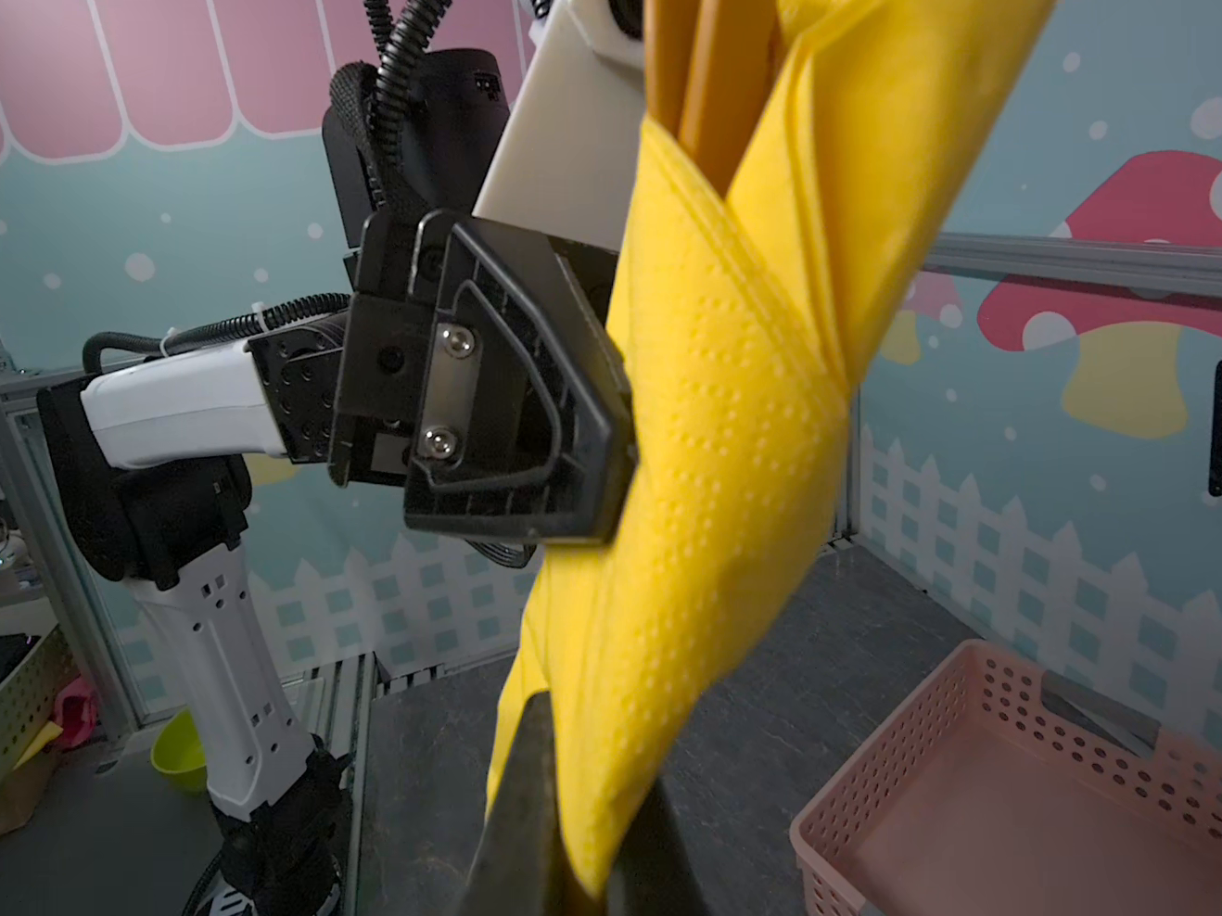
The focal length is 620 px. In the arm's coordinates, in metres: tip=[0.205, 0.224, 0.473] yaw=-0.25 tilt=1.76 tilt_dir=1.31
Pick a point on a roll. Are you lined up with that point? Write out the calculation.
Roll: at (730, 425)
Going straight down, the gripper lands at: (575, 736)
Offset right in the image: about 0.021 m
Offset up in the image: about -0.018 m, ignoring height (the point only appears above the landing spot because of the viewpoint)
Image right, in the arm's axes = (cos(yaw), sin(yaw)) = (cos(-0.25), sin(-0.25)) = (0.969, -0.247)
Image up, in the arm's axes = (-sin(yaw), cos(yaw)) = (0.247, 0.969)
Move = offset right * image right + offset up * image up = 0.021 * (0.969, -0.247) + (-0.018) * (0.247, 0.969) = (0.016, -0.023) m
Goal = tip + move = (0.205, 0.224) + (0.016, -0.023) = (0.221, 0.201) m
Length of the move = sqrt(0.016^2 + (-0.023)^2) = 0.028 m
Lined up (within 0.02 m)? 0.028 >= 0.02, so no
